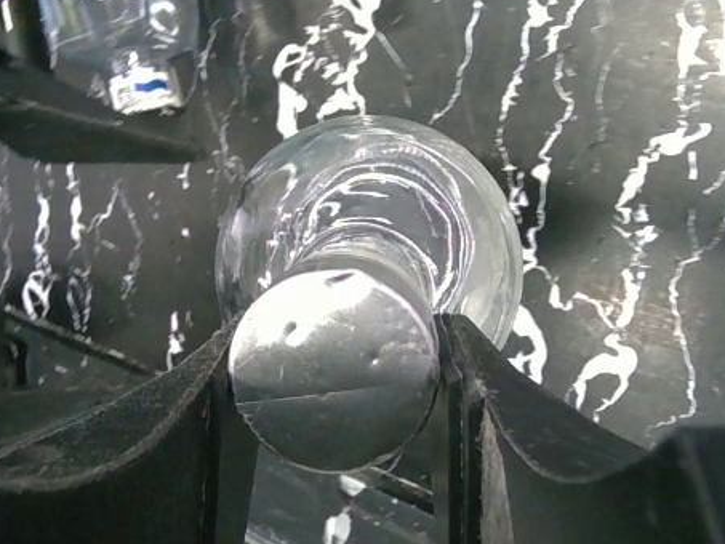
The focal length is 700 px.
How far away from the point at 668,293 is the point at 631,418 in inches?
2.36

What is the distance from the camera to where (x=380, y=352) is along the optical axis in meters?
0.106

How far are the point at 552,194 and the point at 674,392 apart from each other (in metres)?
0.102

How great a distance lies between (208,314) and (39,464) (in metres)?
0.362

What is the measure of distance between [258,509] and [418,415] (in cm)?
35.6

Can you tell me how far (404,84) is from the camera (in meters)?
0.337

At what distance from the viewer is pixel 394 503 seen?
38.3 centimetres

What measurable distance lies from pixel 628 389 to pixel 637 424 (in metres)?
0.017

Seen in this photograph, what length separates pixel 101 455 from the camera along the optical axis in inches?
2.91

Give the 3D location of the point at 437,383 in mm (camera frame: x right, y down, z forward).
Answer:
(12, 17, 109)

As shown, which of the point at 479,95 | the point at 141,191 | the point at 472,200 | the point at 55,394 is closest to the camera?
the point at 472,200

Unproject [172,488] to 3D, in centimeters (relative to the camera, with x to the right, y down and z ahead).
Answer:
(-2.1, 2.4, 7.9)

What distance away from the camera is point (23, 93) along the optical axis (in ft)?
0.772

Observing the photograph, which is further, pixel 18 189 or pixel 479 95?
pixel 18 189

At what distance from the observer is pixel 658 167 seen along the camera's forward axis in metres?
0.286

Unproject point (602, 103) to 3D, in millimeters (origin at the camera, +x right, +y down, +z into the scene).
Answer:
(104, -73, 293)

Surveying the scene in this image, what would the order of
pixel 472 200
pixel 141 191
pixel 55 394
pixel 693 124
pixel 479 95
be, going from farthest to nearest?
pixel 141 191, pixel 479 95, pixel 693 124, pixel 55 394, pixel 472 200

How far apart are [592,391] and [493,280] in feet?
0.488

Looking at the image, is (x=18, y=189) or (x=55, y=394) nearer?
(x=55, y=394)

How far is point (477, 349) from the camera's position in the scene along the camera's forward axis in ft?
0.378

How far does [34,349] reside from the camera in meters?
0.519

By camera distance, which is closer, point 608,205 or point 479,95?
point 608,205

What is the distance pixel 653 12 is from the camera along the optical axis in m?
0.277
